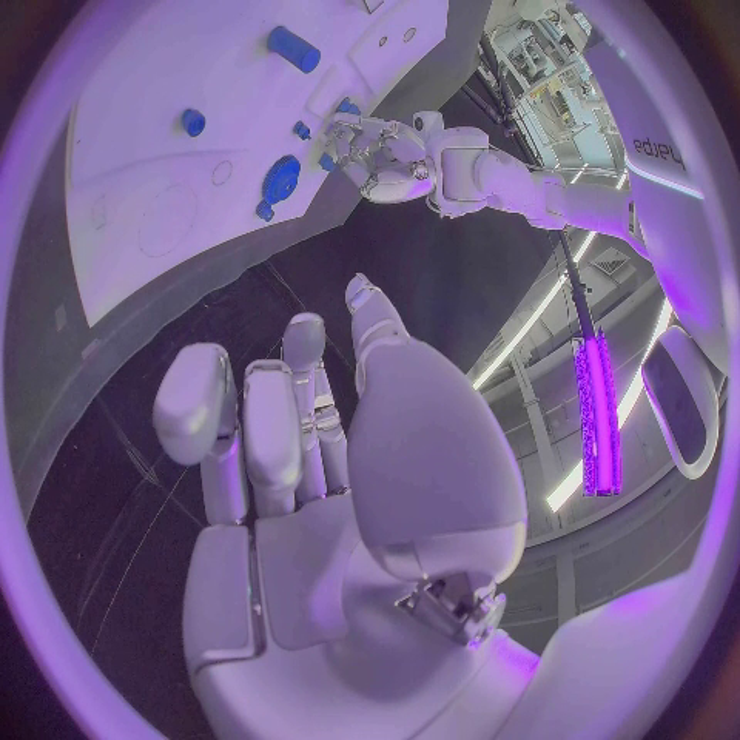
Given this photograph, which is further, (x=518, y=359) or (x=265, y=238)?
(x=518, y=359)

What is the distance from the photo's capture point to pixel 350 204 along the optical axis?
0.639 meters

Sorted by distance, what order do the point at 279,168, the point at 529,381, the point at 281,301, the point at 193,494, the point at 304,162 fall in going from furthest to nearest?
the point at 529,381
the point at 281,301
the point at 193,494
the point at 304,162
the point at 279,168

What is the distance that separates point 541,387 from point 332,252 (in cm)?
277.2

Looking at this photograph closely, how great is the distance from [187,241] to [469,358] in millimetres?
1462

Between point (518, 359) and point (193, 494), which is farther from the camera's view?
point (518, 359)

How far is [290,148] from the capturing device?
0.639 feet

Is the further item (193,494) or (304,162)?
(193,494)

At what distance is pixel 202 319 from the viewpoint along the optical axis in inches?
21.57

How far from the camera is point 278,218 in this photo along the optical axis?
0.309 metres

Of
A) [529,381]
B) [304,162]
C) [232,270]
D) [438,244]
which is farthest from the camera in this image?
[529,381]

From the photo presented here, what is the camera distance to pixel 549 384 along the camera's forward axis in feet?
6.657

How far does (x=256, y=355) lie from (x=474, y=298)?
3.892 feet

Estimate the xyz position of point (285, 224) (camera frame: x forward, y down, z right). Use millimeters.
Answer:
(366, -236, -156)

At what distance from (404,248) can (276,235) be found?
31.39 inches

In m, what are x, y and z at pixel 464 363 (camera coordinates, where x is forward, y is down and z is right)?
(1.315, -0.037, 0.689)

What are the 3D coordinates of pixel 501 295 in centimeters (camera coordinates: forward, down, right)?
(113.8, -38.6, 89.5)

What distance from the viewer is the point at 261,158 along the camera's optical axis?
168 millimetres

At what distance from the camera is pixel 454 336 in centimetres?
123.0

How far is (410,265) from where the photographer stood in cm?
103.9

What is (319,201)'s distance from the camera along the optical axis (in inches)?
16.31

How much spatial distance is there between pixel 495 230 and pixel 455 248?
298 mm

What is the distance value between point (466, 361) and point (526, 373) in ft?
4.968
